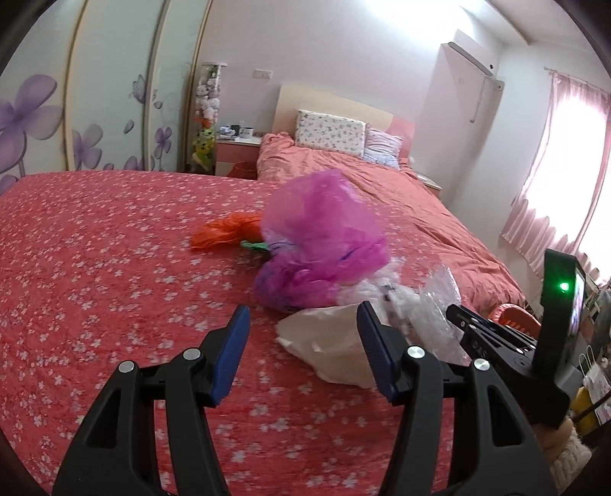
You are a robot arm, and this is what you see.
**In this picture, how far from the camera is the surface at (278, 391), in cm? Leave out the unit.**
16.1

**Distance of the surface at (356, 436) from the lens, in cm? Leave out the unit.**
13.8

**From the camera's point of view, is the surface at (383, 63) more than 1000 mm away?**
yes

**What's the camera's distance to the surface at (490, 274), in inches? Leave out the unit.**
36.6

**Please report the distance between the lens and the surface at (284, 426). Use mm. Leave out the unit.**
137

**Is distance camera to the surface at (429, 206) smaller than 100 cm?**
no

